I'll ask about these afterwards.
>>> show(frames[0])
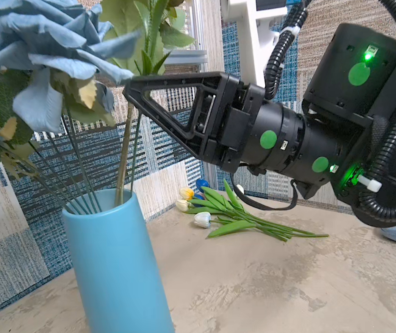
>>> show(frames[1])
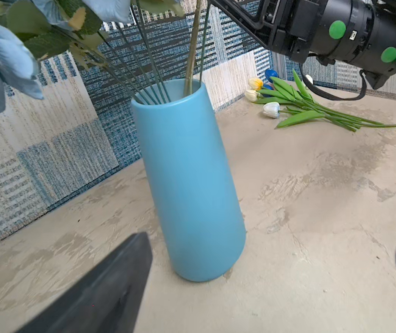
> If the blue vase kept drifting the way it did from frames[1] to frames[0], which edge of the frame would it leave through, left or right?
left
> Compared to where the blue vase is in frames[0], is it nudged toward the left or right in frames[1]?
right
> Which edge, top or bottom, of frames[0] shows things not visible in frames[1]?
top
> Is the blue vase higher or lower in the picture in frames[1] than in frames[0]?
higher
